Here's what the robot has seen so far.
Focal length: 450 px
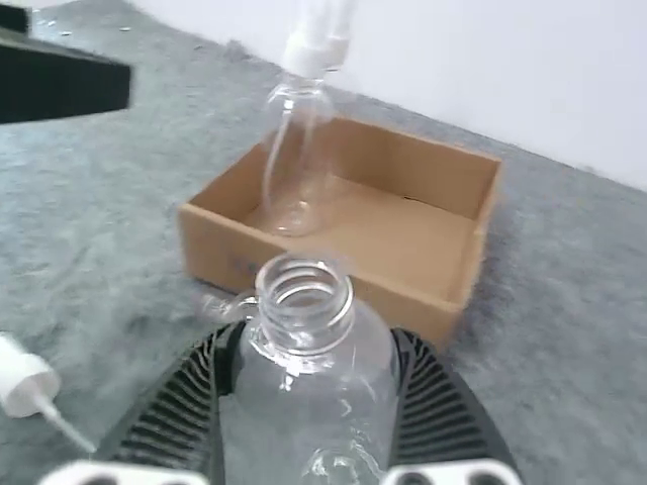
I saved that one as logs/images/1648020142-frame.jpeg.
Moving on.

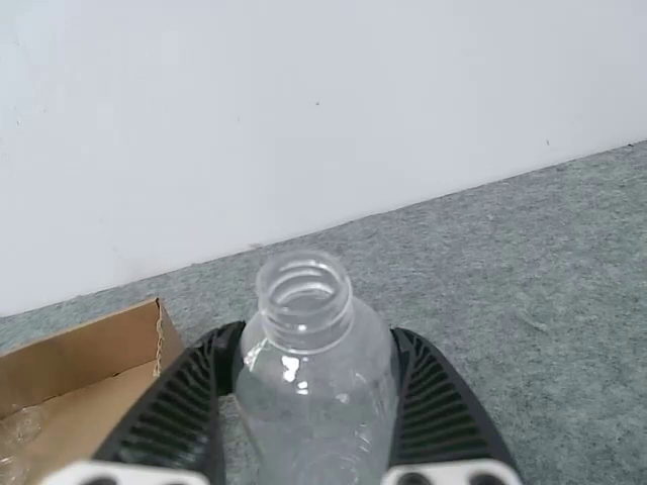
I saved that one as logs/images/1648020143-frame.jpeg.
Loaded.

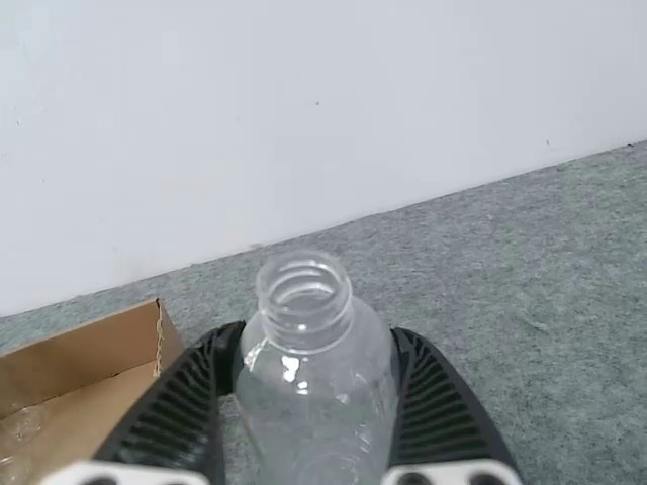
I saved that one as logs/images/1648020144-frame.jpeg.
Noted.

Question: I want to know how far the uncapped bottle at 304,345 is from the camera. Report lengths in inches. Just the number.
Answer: 4.3

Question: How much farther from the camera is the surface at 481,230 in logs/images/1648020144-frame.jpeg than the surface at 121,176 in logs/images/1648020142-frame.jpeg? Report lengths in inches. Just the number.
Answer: 3.1

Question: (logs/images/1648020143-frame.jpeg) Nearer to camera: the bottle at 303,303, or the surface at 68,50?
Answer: bottle at 303,303

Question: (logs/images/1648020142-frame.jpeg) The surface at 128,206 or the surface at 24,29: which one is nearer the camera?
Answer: surface at 24,29

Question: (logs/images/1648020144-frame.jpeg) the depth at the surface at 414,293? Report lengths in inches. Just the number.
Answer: 14.5

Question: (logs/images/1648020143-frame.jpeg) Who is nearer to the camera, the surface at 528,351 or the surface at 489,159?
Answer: surface at 528,351

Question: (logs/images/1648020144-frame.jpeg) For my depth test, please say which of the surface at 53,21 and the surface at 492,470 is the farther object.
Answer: surface at 53,21

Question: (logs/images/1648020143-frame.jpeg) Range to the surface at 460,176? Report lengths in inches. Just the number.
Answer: 19.5

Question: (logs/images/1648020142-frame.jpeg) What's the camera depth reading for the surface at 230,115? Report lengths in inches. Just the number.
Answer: 17.1

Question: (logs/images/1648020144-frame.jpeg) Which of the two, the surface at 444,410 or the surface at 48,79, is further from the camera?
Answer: surface at 48,79

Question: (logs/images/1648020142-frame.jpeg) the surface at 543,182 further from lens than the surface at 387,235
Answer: Yes

